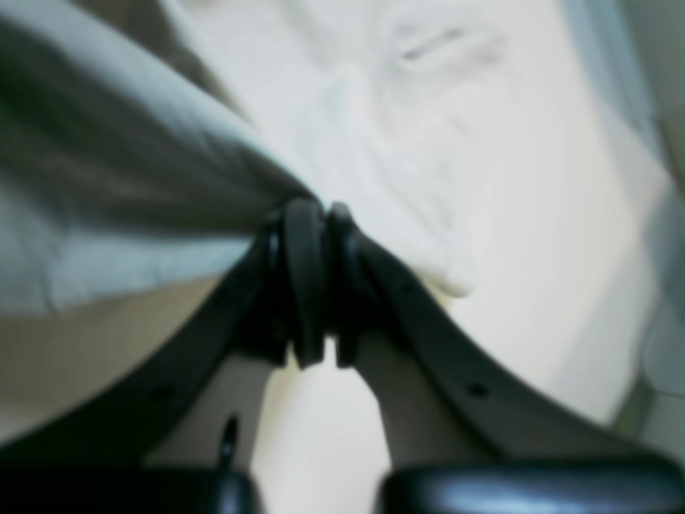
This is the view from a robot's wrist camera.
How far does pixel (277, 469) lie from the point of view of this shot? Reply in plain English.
Measured from the camera, pixel (277, 469) is 0.249 metres away.
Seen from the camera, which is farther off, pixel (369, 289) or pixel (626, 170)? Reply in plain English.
Of pixel (369, 289) and pixel (626, 170), the more distant from the viewpoint is pixel (626, 170).
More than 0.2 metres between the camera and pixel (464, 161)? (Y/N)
Y.
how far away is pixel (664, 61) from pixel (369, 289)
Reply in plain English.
The Euclidean distance from pixel (369, 289) to pixel (664, 61) measures 0.592 metres.
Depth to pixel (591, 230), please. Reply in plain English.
The z-distance from the camera to pixel (591, 230) is 0.444 metres.
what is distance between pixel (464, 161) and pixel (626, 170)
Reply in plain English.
The 3D distance between pixel (464, 161) and pixel (626, 170) comes to 0.282 metres.
